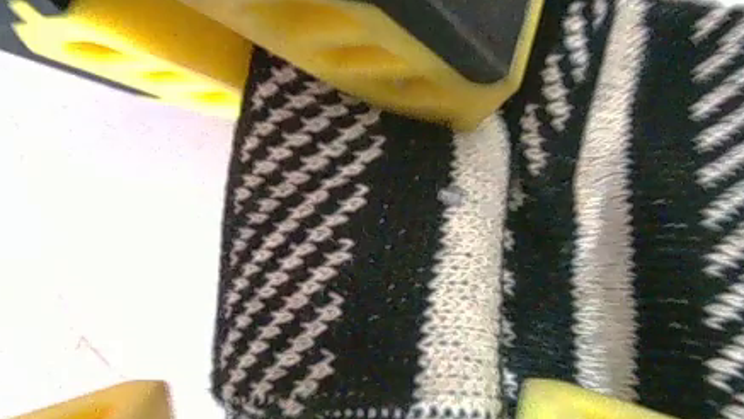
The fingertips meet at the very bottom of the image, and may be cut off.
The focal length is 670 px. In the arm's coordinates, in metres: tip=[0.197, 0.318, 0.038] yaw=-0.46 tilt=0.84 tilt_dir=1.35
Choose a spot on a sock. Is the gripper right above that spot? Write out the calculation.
Sock: at (656, 235)
Where the gripper would land: (346, 416)
Offset right in the image ~ 0.047 m
Offset up in the image ~ 0.028 m
Image right, in the arm's axes = (cos(yaw), sin(yaw)) = (cos(-0.46), sin(-0.46)) = (0.896, -0.444)
Image up, in the arm's axes = (-sin(yaw), cos(yaw)) = (0.444, 0.896)
Move = offset right * image right + offset up * image up = 0.047 * (0.896, -0.444) + 0.028 * (0.444, 0.896) = (0.055, 0.004) m
Goal = tip + move = (0.197, 0.318) + (0.055, 0.004) = (0.252, 0.322) m
Distance to move = sqrt(0.055**2 + 0.004**2) = 0.055 m
Lined up (within 0.02 m)? 0.055 >= 0.02, so no
